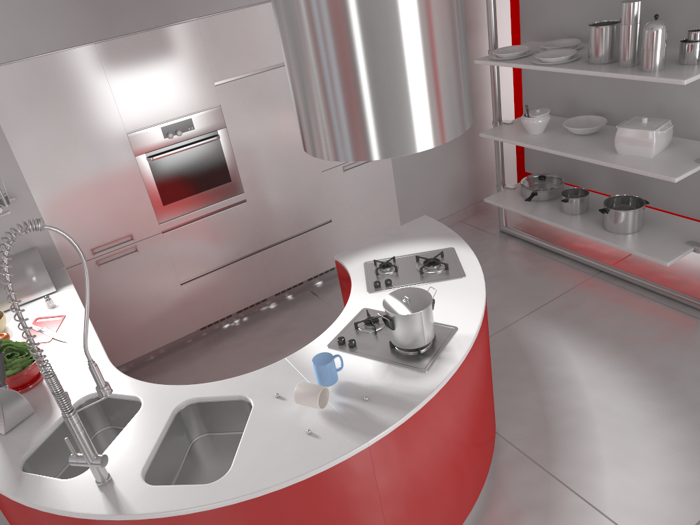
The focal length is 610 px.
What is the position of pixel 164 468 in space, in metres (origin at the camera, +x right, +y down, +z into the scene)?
(-0.66, 0.73, 2.16)

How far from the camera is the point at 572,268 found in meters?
4.28

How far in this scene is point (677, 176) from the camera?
10.4 ft

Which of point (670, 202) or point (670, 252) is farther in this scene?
point (670, 202)

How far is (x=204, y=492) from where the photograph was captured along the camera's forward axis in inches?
74.9

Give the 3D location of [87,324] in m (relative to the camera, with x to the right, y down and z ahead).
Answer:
(-0.78, 0.18, 1.81)

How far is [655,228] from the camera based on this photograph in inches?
148

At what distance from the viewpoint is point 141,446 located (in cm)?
213

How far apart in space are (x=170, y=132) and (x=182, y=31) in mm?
593

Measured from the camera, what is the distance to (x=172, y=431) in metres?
2.25

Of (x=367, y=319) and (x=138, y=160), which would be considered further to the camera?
(x=138, y=160)

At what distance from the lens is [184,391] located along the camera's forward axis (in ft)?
7.76

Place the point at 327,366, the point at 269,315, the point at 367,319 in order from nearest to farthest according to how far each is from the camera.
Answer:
the point at 327,366, the point at 367,319, the point at 269,315

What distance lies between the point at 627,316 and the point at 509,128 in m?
1.52

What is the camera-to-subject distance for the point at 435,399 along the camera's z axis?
2144 mm

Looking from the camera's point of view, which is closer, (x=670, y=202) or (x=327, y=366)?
(x=327, y=366)

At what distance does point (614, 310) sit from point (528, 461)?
1.36 m

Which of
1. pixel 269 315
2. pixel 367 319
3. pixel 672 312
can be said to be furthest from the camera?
pixel 269 315

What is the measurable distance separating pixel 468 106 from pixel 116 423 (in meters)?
1.88

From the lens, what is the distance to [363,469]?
200 cm

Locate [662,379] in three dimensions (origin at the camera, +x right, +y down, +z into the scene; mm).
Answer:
(1646, 619, 3198)

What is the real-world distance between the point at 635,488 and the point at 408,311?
1.39 metres

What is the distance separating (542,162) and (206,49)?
103 inches
